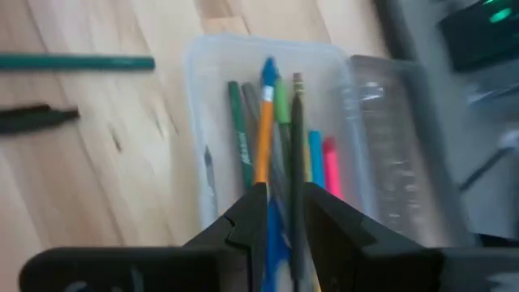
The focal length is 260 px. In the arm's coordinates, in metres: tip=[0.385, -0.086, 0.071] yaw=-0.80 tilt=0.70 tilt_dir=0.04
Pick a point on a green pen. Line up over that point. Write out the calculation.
Green pen: pixel (240, 126)
Spot straight below the gripper: (216, 189)
Offset right in the image ≈ 0.014 m
Offset up in the image ≈ 0.043 m
Image right, in the arm's axes = (cos(yaw), sin(yaw)) = (cos(-0.80), sin(-0.80)) = (0.697, -0.717)
Image up, in the arm's axes = (-sin(yaw), cos(yaw)) = (0.717, 0.697)
Move = offset right · image right + offset up · image up = 0.014 · (0.697, -0.717) + 0.043 · (0.717, 0.697) = (0.041, 0.020) m
Target = tip + move = (0.385, -0.086) + (0.041, 0.020) = (0.426, -0.066) m
Length of the move = √(0.041² + 0.020²) = 0.046 m
Lined up before the move (within 0.02 m)? 0.046 ≥ 0.02, so no
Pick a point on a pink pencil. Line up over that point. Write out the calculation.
Pink pencil: pixel (332, 171)
Spot straight below the gripper: (216, 189)
Offset right in the image ≈ 0.095 m
Offset up in the image ≈ 0.015 m
Image right, in the arm's axes = (cos(yaw), sin(yaw)) = (cos(-0.80), sin(-0.80)) = (0.697, -0.717)
Image up, in the arm's axes = (-sin(yaw), cos(yaw)) = (0.717, 0.697)
Move = offset right · image right + offset up · image up = 0.095 · (0.697, -0.717) + 0.015 · (0.717, 0.697) = (0.077, -0.058) m
Target = tip + move = (0.385, -0.086) + (0.077, -0.058) = (0.462, -0.144) m
Length of the move = √(0.077² + (-0.058)²) = 0.096 m
Lined up before the move (within 0.02 m)? 0.096 ≥ 0.02, so no
